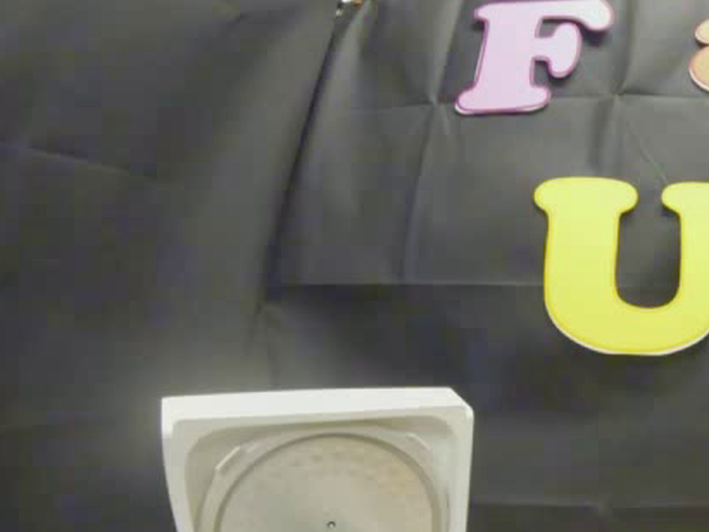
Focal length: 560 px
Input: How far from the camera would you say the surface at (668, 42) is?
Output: 90.8 centimeters
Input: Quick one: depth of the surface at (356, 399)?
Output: 40.4 centimeters
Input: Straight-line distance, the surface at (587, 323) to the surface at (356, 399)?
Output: 56.1 centimeters
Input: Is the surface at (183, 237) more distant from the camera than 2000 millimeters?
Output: no
